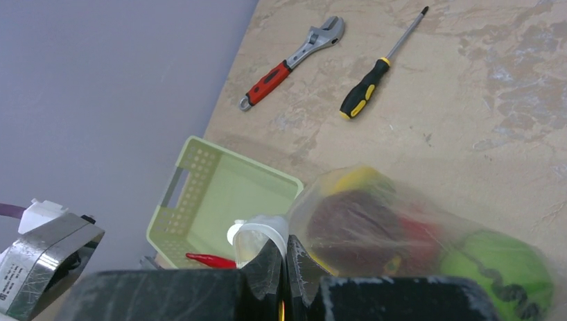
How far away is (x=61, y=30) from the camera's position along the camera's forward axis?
495 millimetres

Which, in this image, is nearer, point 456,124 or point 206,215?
point 456,124

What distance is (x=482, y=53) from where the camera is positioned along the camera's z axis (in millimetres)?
375

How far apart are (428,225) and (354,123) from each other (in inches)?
7.24

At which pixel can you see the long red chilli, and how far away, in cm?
[210, 259], 52.0 cm

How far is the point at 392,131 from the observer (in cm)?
41.7

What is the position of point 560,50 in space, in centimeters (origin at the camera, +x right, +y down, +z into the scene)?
(30.6, -12.2, 32.6)

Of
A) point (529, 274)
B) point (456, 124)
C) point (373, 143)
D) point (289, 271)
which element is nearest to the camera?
point (289, 271)

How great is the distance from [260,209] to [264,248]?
408mm

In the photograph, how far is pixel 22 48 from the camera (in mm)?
467

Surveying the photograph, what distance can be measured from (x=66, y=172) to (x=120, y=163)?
0.298 ft

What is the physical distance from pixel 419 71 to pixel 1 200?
2.216 feet

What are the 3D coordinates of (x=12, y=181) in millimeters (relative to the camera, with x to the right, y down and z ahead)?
(-441, 35, 491)

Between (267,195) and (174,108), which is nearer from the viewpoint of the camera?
(267,195)

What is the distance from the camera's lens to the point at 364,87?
439mm

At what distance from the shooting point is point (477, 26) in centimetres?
38.9

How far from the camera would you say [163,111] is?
64.3 cm

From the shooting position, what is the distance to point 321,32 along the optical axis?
1.766 ft
